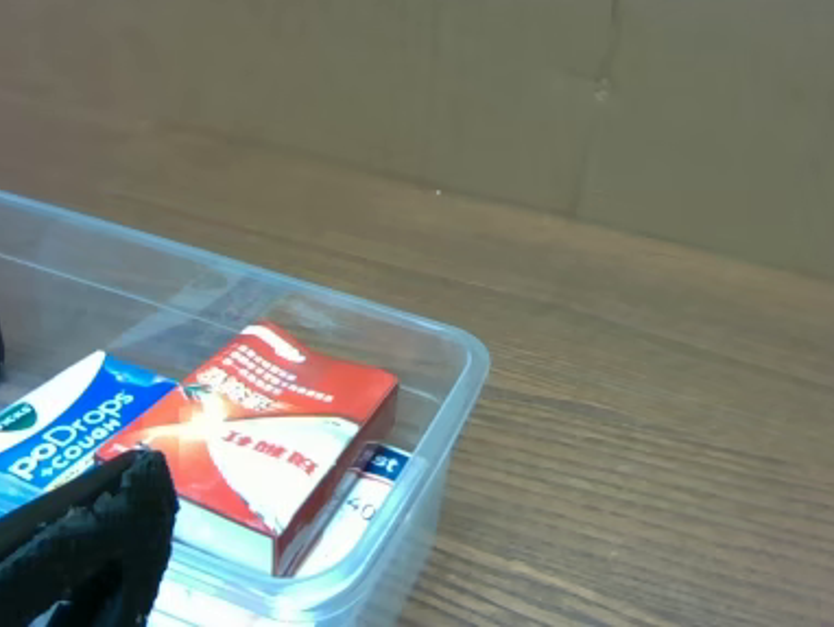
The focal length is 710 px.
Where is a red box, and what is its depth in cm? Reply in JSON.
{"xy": [276, 416], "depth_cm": 25.9}
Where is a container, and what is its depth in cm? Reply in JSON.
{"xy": [101, 287], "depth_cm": 33.8}
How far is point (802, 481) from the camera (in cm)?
37.5
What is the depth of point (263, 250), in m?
0.524
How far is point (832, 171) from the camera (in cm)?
57.0
